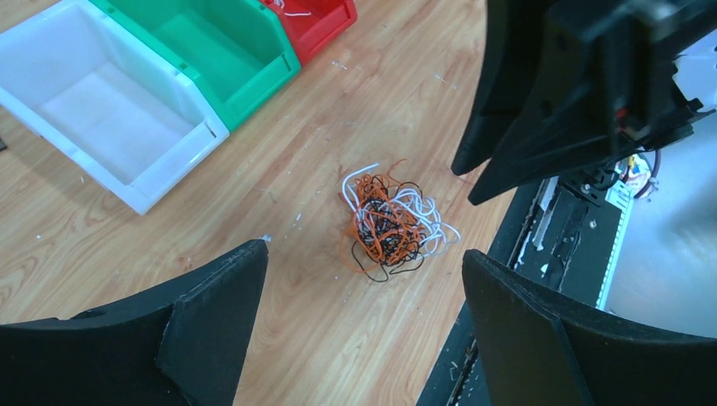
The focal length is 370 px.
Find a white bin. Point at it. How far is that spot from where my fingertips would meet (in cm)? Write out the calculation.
Where the fingertips would meet: at (363, 252), depth ≈ 14.9 cm
White bin: at (93, 90), depth ≈ 39.4 cm
Ahead = object depth - fingertip depth = 39.4 - 14.9 = 24.5 cm
Right of the fingertips ≈ -29.6 cm
Down from the fingertips ≈ -14.5 cm
Straight-line distance = √(ahead² + right² + down²) = √(24.5² + (-29.6)² + (-14.5)²) = 41.1 cm
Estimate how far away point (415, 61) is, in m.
0.523
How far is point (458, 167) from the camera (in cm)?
23.4
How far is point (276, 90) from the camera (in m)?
0.418
